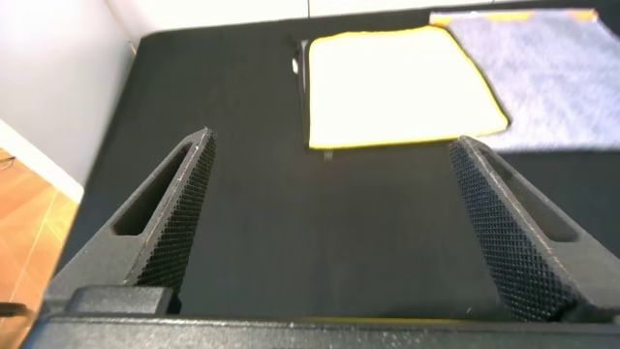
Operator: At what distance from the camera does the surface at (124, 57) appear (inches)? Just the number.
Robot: 24.2
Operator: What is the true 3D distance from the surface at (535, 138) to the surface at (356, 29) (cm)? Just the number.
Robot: 38.7
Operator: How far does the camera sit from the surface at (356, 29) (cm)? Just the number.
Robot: 64.6
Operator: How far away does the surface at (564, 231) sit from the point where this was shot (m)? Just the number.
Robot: 0.079
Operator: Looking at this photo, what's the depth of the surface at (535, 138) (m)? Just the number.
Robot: 0.470
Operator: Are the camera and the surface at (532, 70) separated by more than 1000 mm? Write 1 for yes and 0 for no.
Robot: 0
